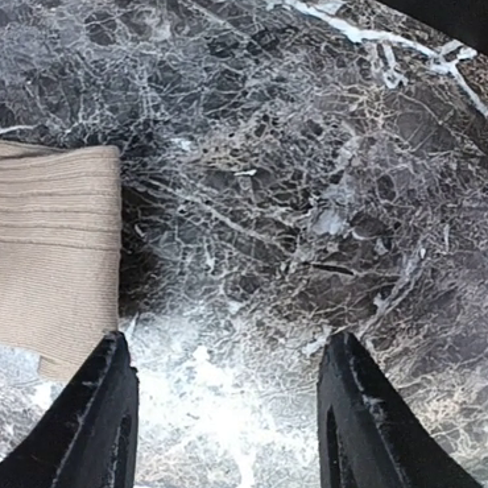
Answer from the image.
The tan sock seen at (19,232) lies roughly 126 mm from the fingertips.
